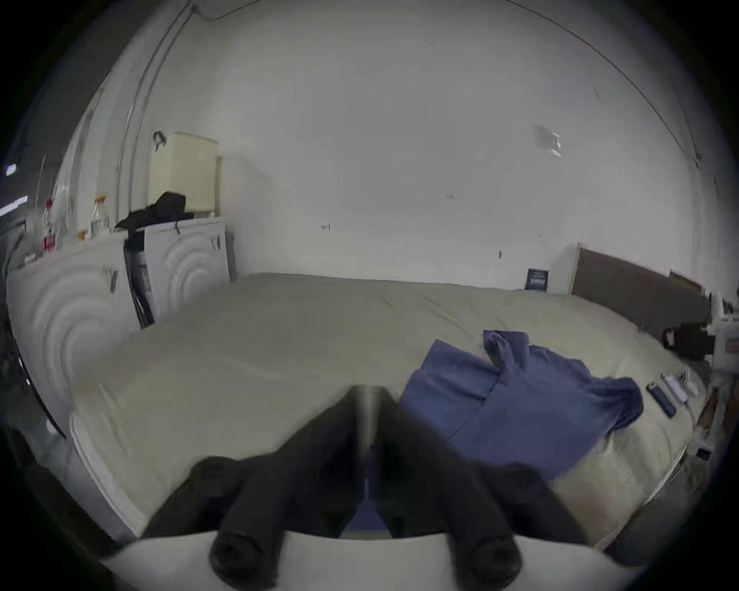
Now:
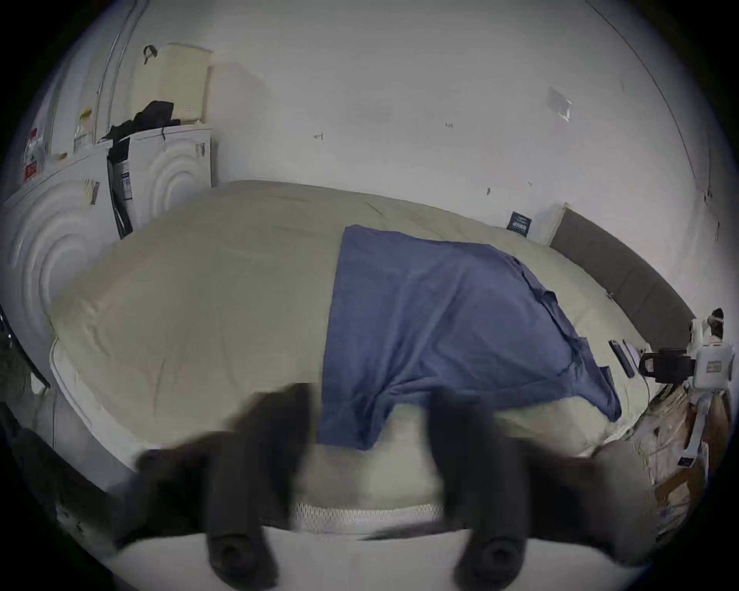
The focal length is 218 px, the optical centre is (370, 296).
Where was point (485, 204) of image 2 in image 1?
[500, 271]
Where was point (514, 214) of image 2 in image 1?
[530, 271]
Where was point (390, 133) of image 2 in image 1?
[393, 216]
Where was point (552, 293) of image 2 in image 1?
[578, 364]
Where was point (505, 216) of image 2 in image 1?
[521, 276]
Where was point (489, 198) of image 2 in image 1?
[501, 262]
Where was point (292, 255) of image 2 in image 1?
[296, 372]
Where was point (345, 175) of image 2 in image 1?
[355, 264]
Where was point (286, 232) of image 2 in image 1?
[292, 343]
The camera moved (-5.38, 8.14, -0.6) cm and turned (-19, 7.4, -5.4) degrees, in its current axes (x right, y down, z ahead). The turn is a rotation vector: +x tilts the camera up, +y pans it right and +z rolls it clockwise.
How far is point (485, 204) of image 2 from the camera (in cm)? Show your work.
Match in image 1: (500, 271)
Lens distortion: too large to triangulate
Depth ≈ 110.9 cm
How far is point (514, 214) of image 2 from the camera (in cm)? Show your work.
Match in image 1: (530, 271)
Lens distortion: too large to triangulate
Depth ≈ 112.5 cm
